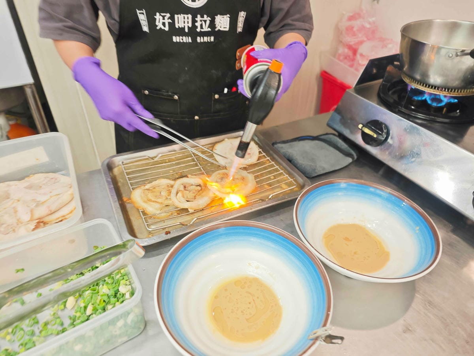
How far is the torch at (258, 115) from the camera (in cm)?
54.1
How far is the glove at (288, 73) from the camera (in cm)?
61.9
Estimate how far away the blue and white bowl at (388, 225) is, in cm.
52.7
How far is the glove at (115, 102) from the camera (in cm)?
66.5
